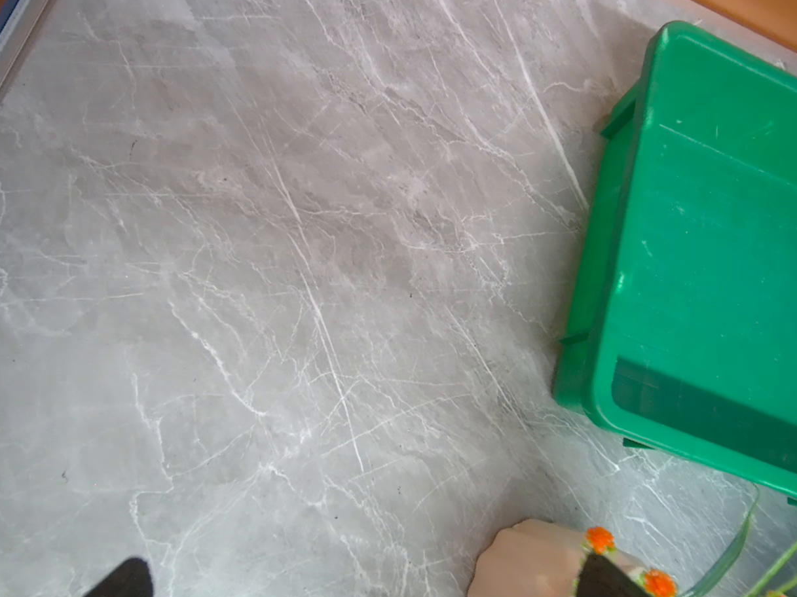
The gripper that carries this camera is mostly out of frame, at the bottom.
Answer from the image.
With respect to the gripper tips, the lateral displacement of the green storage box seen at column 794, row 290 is 12.6 inches right.
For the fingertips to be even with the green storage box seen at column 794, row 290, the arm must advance 9.7 inches.
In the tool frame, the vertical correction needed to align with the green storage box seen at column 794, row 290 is 1.4 inches down.
